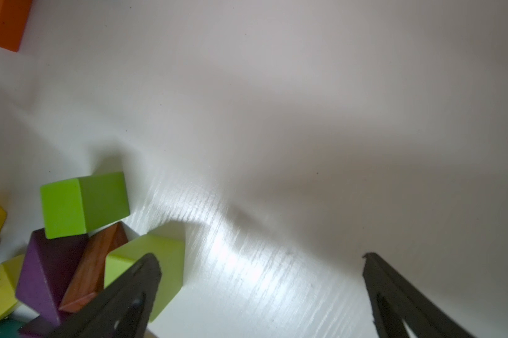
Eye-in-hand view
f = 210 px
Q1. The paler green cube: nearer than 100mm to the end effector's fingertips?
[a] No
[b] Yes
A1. [b]

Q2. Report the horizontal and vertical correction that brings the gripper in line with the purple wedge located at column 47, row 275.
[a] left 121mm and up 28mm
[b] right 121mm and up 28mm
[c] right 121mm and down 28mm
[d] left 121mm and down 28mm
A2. [d]

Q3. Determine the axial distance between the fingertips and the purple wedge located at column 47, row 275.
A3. 15mm.

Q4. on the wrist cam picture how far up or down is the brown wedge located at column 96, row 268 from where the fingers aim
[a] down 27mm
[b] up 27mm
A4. [a]

